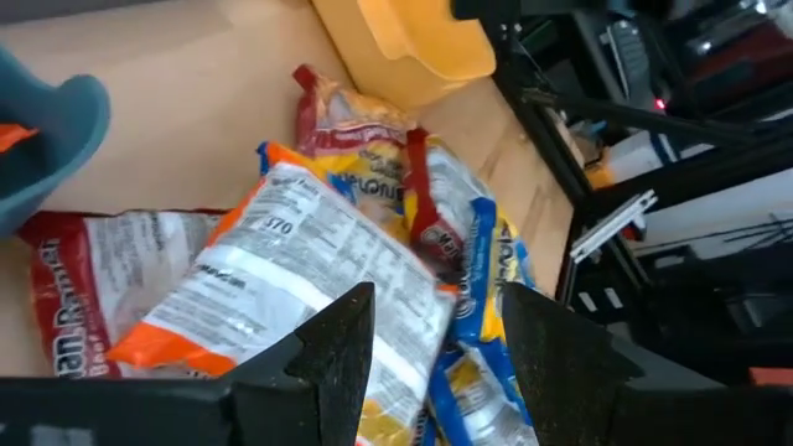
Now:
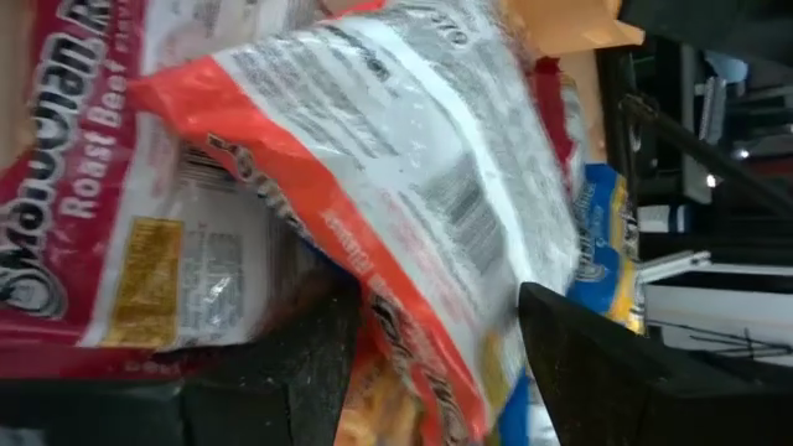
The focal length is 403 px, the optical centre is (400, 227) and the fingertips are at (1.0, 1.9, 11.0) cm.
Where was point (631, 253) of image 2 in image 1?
[504, 274]
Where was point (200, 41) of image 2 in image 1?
[137, 296]
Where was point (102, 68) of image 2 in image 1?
[87, 342]
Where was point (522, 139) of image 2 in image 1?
[356, 265]
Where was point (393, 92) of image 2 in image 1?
[251, 291]
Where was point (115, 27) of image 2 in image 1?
[87, 318]
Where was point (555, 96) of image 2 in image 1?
[421, 165]
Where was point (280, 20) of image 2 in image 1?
[184, 249]
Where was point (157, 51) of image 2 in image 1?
[114, 318]
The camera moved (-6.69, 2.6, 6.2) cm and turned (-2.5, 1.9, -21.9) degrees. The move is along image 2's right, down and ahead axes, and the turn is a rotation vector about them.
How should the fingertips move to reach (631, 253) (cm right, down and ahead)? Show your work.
In image 1: (504, 274)
Lens distortion: small
Corrected for the turn = (504, 274) rotated by (2.5, -1.9, 21.9) degrees = (468, 289)
Disparity in x = 468 − 631 = -163 px
Pixels from centre = 468 − 400 = 68 px
Depth = (focal length × move right − pixels from centre × move ahead) / disparity = (403 × (-6.69) − 68 × 6.2) / (-163) = (-2696.07 − 421.6) / (-163) = -3117.67 / (-163) = 19.1 cm
Right of the camera ≈ 11.1 cm
Down from the camera ≈ 1.2 cm
From the fingertips = (right, down, depth) − fingertips = (11.1, 1.2, 19.1) − (1.0, 1.9, 11.0) = (10.1, -0.7, 8.1) cm
Is that point where the fingertips would close? no
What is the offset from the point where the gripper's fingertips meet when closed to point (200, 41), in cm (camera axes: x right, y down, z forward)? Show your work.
In image 1: (137, 296)
Lens distortion: small
Corrected for the turn = (137, 296) rotated by (2.5, -1.9, 21.9) degrees = (114, 172)
Disparity in y = 172 − 41 = 131 px
Pixels from centre = 172 − 227 = -55 px
Depth = (focal length × move down − pixels from centre × move ahead) / disparity = (403 × 2.6 − (-55) × 6.2) / 131 = (1047.8 − (-341)) / 131 = 1388.8 / 131 = 10.6 cm
Right of the camera = (x − centre x) × depth / focal length = (200 − 400) × 10.6 / 403 = -5.3 cm
Down from the camera = (y − centre y) × depth / focal length = (41 − 227) × 10.6 / 403 = -4.9 cm
From the fingertips = (right, down, depth) − fingertips = (-5.3, -4.9, 10.6) − (1.0, 1.9, 11.0) = (-6.3, -6.8, -0.4) cm
Is that point where the fingertips would close? no
